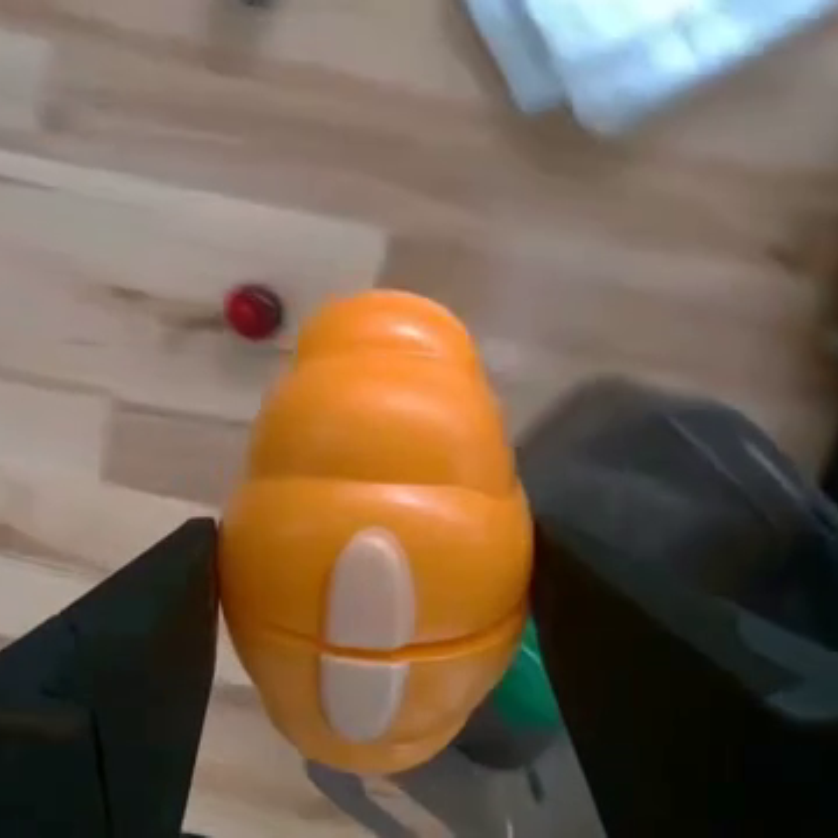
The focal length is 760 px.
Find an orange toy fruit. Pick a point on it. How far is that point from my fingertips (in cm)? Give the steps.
Where the fingertips would meet: at (385, 549), depth ≈ 10.9 cm
Orange toy fruit: at (378, 515), depth ≈ 8.8 cm
Forward = object depth - fingertip depth = 8.8 - 10.9 = -2.1 cm
Right of the fingertips ≈ -0.3 cm
Down from the fingertips ≈ -0.8 cm
Total distance = sqrt(forward^2 + right^2 + down^2) = sqrt((-2.1)^2 + (-0.3)^2 + (-0.8)^2) = 2.3 cm
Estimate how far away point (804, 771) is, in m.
0.05
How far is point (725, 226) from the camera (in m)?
0.30
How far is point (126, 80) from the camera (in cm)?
29.2
